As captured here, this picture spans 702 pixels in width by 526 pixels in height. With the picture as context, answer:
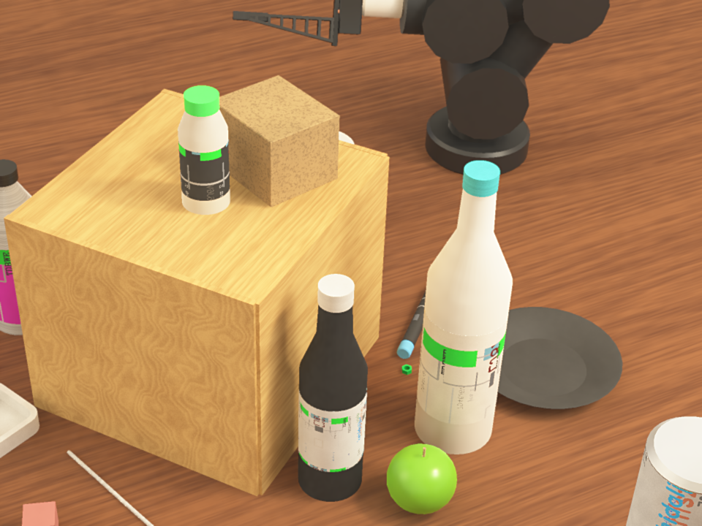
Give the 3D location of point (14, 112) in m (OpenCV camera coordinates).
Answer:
(-0.444, -0.200, 1.699)

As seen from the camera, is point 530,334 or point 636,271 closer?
point 530,334

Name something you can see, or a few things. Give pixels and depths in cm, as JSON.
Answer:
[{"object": "plate", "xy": [556, 359], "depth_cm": 133.8}]

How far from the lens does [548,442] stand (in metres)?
1.248

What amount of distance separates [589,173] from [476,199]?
58.4 cm

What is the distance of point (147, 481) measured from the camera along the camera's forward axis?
1.192m

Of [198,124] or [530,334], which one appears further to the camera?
[530,334]

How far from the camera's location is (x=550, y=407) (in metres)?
1.259

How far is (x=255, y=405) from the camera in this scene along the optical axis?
111.1 centimetres

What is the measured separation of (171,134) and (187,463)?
0.316m

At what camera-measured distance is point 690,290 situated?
1444 mm

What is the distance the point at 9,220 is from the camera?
3.688ft

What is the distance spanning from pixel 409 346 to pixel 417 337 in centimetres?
2.1

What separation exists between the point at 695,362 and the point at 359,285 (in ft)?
1.225

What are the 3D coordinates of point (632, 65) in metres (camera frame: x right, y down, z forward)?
(0.407, -0.285, 1.855)

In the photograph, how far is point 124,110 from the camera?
171.1cm

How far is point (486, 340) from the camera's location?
114.8 cm

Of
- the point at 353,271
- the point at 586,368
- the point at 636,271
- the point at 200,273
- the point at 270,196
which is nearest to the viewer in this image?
the point at 200,273
